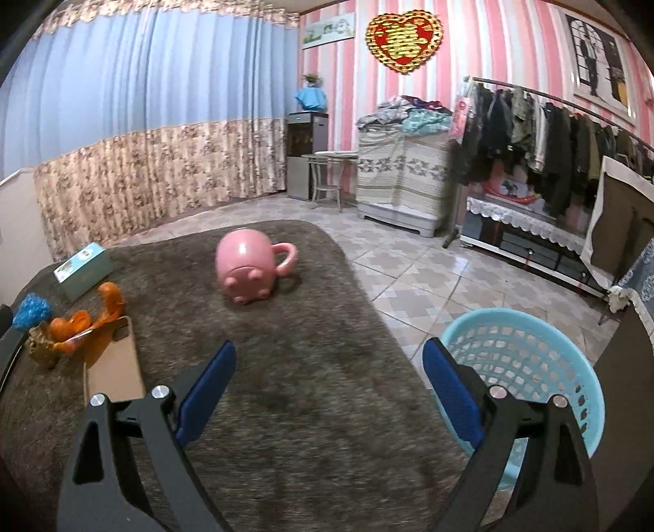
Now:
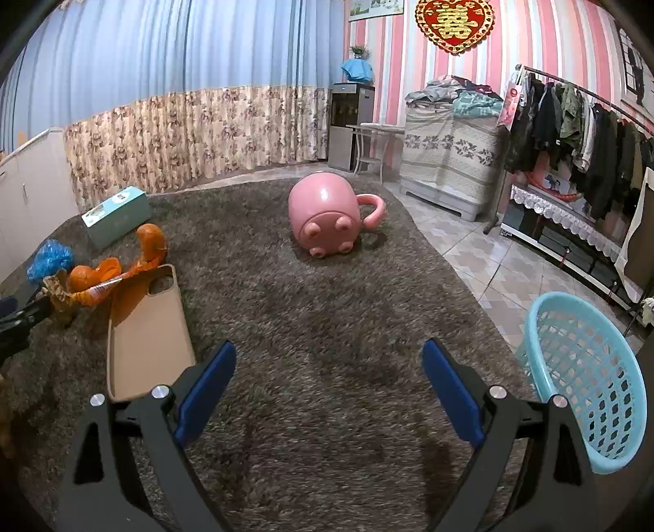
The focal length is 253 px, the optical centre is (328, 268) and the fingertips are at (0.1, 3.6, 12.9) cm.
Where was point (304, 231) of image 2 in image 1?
[225, 284]
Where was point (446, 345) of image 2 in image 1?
[344, 374]
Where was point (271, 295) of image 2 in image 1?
[199, 340]
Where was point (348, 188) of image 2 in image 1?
[264, 241]
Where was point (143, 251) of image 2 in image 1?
[105, 306]
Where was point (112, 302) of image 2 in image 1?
[85, 349]
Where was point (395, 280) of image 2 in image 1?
[301, 321]
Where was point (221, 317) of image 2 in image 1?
[164, 358]
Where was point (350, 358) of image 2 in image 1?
[253, 388]
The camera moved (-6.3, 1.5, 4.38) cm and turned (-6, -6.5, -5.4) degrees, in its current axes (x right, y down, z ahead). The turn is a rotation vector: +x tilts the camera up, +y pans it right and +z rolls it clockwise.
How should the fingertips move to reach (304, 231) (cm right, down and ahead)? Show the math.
In image 1: (225, 284)
Lens distortion: too large to triangulate
Depth ≈ 23.8 cm
Right of the camera = (x - centre x) · depth / focal length = (304 - 328) · 23.8 / 253 = -2.3 cm
Down from the camera = (y - centre y) · depth / focal length = (231 - 268) · 23.8 / 253 = -3.5 cm
From the fingertips = (right, down, depth) - fingertips = (-2.3, -3.5, 23.8) - (0.1, 3.6, 12.9) = (-2.4, -7.1, 10.9) cm
Is that point where the fingertips would close? no
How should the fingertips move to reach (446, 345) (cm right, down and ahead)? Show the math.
In image 1: (344, 374)
Lens distortion: too large to triangulate
Depth ≈ 16.8 cm
Right of the camera ≈ 8.9 cm
Down from the camera ≈ 5.7 cm
From the fingertips = (right, down, depth) - fingertips = (8.9, 5.7, 16.8) - (0.1, 3.6, 12.9) = (8.8, 2.1, 3.9) cm
Is that point where the fingertips would close? no
